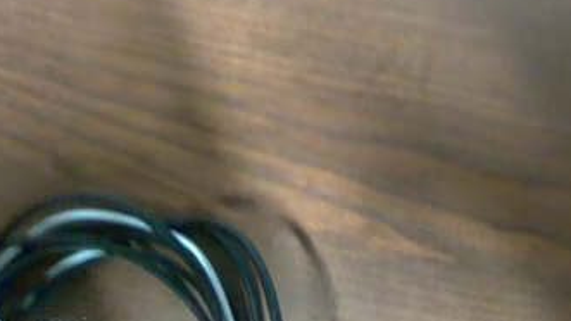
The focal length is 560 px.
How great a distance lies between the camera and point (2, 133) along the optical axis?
0.985 feet

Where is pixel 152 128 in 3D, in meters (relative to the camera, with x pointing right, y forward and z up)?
(-0.068, 0.295, 0.016)

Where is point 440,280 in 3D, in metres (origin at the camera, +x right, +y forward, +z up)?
(0.074, 0.260, -0.057)

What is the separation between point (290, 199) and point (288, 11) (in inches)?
4.14

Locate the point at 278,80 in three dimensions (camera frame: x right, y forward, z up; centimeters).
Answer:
(-0.3, 29.8, 4.2)

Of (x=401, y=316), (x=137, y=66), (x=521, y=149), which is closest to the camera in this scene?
(x=401, y=316)

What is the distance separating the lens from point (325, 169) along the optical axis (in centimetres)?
28.1

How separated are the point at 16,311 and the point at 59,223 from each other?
46 mm

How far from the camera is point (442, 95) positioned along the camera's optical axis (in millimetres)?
288

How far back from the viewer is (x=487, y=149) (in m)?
0.278

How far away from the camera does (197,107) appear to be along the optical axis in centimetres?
29.7

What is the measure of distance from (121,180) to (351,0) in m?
0.155

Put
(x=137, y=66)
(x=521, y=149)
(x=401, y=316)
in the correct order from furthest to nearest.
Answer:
(x=137, y=66) → (x=521, y=149) → (x=401, y=316)

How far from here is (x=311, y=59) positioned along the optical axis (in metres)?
0.300

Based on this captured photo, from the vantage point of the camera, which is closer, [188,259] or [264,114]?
[188,259]

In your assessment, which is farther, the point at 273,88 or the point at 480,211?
the point at 273,88

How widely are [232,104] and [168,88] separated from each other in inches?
1.39

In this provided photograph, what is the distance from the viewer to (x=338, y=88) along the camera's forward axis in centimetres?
29.4

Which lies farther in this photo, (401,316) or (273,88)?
(273,88)

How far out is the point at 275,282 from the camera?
265mm

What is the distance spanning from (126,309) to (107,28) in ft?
0.499

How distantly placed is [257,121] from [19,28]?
144 mm

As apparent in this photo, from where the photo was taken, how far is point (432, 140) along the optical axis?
0.281 m
